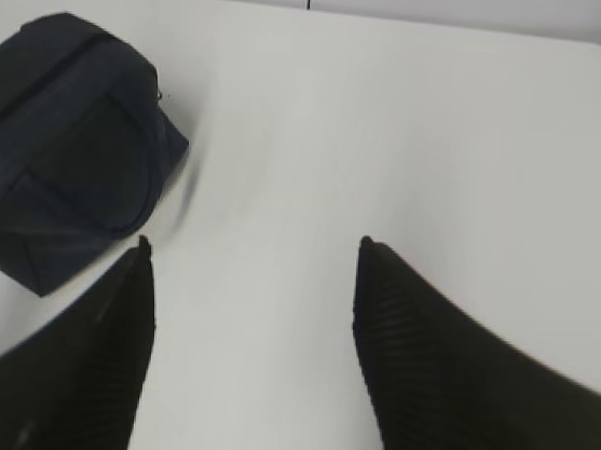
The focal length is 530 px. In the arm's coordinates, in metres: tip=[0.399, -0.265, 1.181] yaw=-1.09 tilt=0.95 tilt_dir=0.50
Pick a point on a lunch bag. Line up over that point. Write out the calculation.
Lunch bag: pixel (31, 148)
Going straight down, the gripper lands at: (260, 430)
Gap right in the picture ~ -0.172 m
Gap up in the picture ~ 0.187 m
Picture right, in the arm's axes = (cos(yaw), sin(yaw)) = (cos(-1.09), sin(-1.09)) = (0.462, -0.887)
Picture up, in the arm's axes = (-sin(yaw), cos(yaw)) = (0.887, 0.462)
Move = gap right * picture right + gap up * picture up = -0.172 * (0.462, -0.887) + 0.187 * (0.887, 0.462) = (0.086, 0.239) m
Goal = tip + move = (0.399, -0.265) + (0.086, 0.239) = (0.485, -0.026) m
Distance to move = sqrt(0.086**2 + 0.239**2) = 0.254 m
Already lined up (within 0.02 m)? 0.254 >= 0.02, so no
